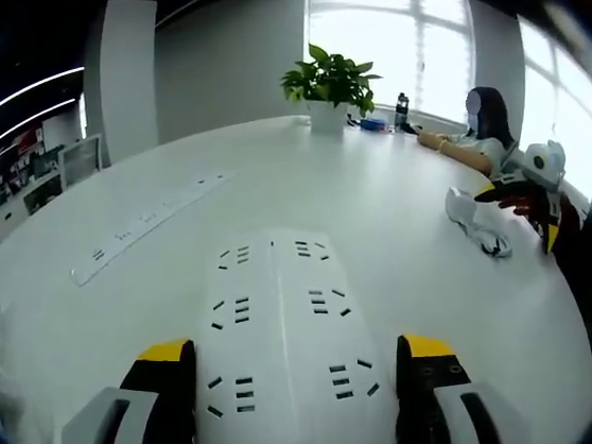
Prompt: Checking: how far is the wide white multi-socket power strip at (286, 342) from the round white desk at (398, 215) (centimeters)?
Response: 23.0

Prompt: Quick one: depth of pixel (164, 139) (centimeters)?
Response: 261.6

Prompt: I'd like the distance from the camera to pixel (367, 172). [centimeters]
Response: 39.4

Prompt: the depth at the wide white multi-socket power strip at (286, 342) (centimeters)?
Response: 7.6

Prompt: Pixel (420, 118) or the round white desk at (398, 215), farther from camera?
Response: pixel (420, 118)

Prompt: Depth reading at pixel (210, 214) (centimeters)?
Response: 25.2

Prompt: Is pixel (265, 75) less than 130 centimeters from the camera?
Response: No

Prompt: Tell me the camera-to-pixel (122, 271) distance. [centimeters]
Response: 16.3

